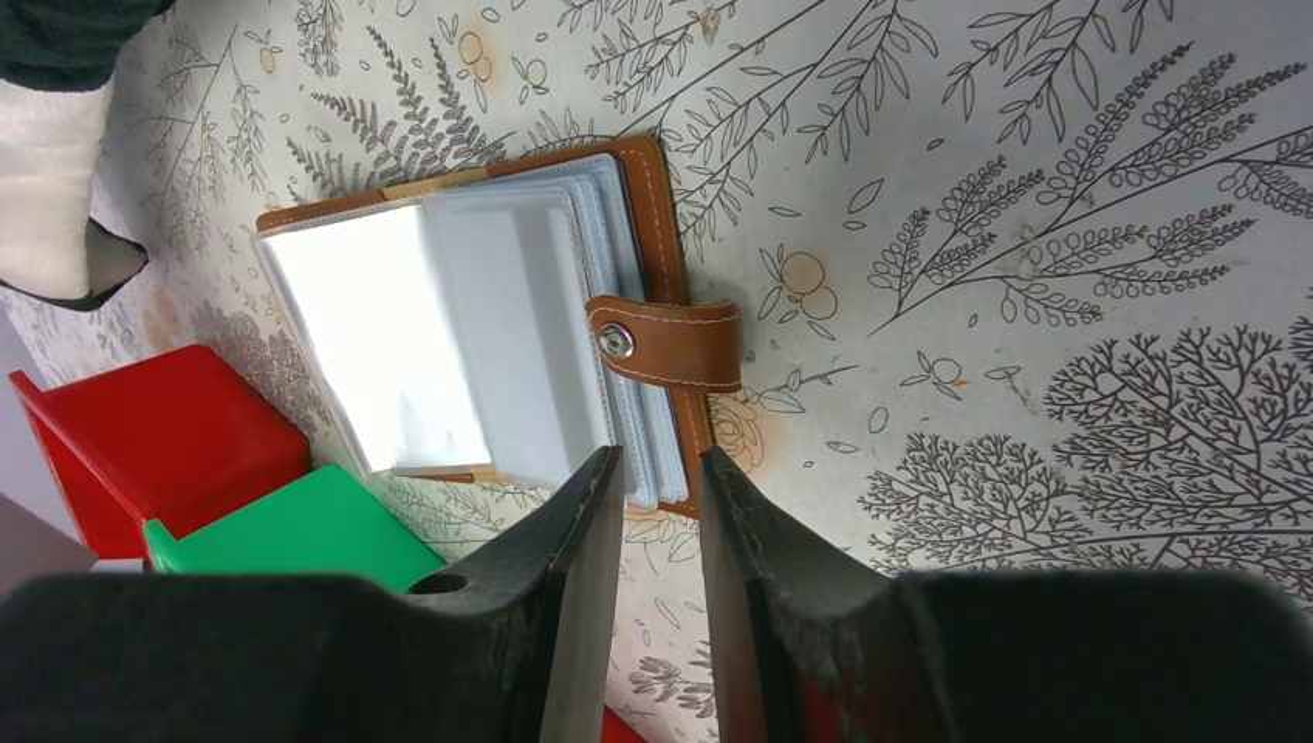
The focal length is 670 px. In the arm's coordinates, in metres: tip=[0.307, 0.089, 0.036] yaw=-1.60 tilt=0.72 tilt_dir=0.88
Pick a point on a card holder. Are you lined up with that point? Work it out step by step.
Card holder: at (682, 359)
Going straight down, the gripper lands at: (735, 401)
Error right in the image ≈ -0.004 m
Error up in the image ≈ 0.018 m
Image right, in the arm's axes = (cos(yaw), sin(yaw)) = (cos(-1.60), sin(-1.60)) = (-0.029, -1.000)
Image up, in the arm's axes = (-sin(yaw), cos(yaw)) = (1.000, -0.029)
Move = error right × image right + error up × image up = -0.004 × (-0.029, -1.000) + 0.018 × (1.000, -0.029) = (0.018, 0.003) m
Goal = tip + move = (0.307, 0.089) + (0.018, 0.003) = (0.325, 0.092) m
Distance to move = √(0.018² + 0.003²) = 0.018 m
Lined up (within 0.02 m)? 0.018 < 0.02, so yes
